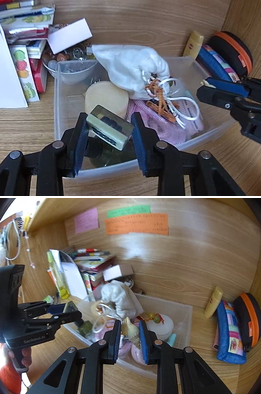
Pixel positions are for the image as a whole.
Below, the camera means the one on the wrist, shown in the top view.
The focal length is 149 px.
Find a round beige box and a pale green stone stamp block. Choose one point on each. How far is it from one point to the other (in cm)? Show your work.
Round beige box: at (106, 98), depth ≈ 17.5 cm
Pale green stone stamp block: at (110, 126), depth ≈ 9.9 cm
Difference in the image plane ≈ 1.1 cm
Depth difference = 17.5 - 9.9 = 7.6 cm
Total distance = √(difference in the image plane² + depth difference²) = √(1.1² + 7.6²) = 7.7 cm
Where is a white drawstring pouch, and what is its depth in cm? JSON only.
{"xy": [132, 66], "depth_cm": 15.2}
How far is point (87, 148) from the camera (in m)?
0.126
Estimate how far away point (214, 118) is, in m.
0.215
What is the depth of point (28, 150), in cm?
17.1
